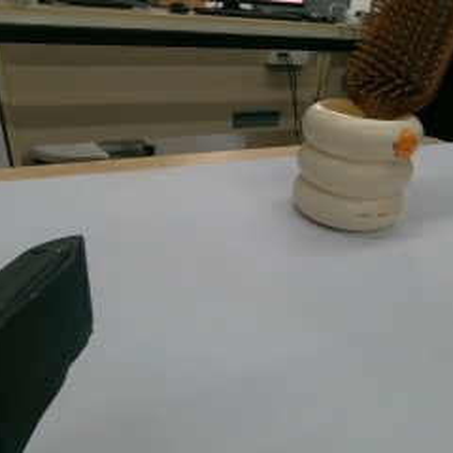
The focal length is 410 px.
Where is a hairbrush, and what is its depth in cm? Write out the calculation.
Location: (408, 42)
Edges: (363, 34), (447, 70)
Span in pixels = sqrt((447 - 363)^2 + (70 - 34)^2) = 91 px
Physical span: about 7.9 cm
Depth = focal length * physical span / span in pixels = 410 * 7.9 / 91 = 35.6 cm
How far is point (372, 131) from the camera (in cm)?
32.0
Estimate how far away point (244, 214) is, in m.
0.385
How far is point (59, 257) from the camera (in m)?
0.079
